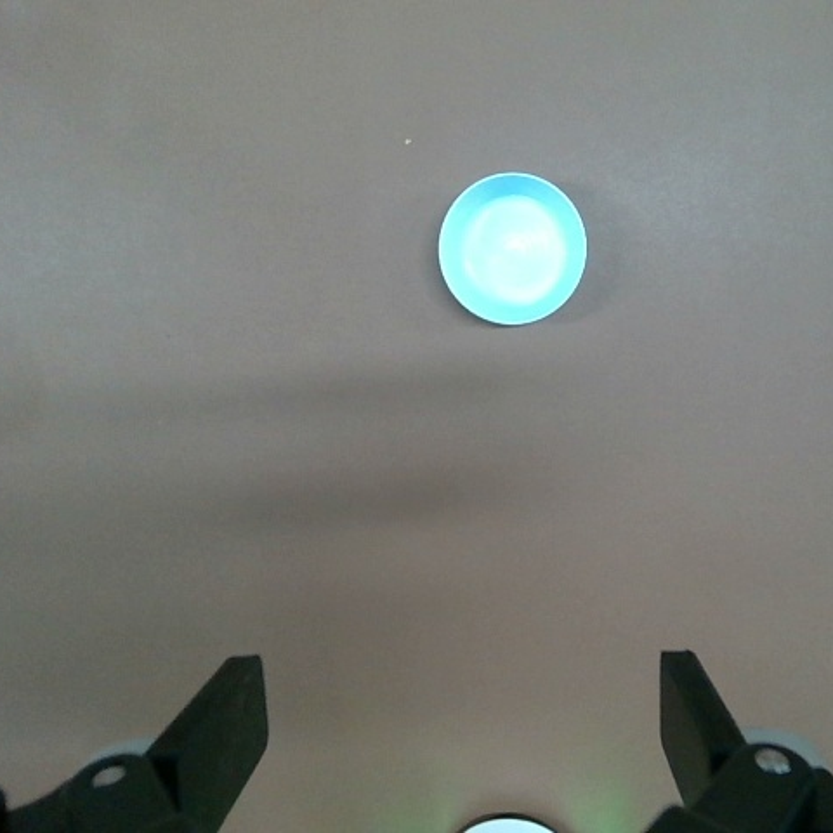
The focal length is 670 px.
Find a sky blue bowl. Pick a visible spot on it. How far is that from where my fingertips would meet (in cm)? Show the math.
Where the fingertips would meet: at (463, 663), depth: about 16.4 cm
Sky blue bowl: at (512, 243), depth: about 57.4 cm
Ahead = object depth - fingertip depth = 57.4 - 16.4 = 41.0 cm
Right of the fingertips: about 1.5 cm
Down from the fingertips: about -21.0 cm
Straight-line distance = sqrt(ahead^2 + right^2 + down^2) = sqrt(41.0^2 + 1.5^2 + (-21.0)^2) = 46.1 cm
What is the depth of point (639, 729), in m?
0.667
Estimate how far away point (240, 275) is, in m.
0.593
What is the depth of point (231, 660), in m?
0.151
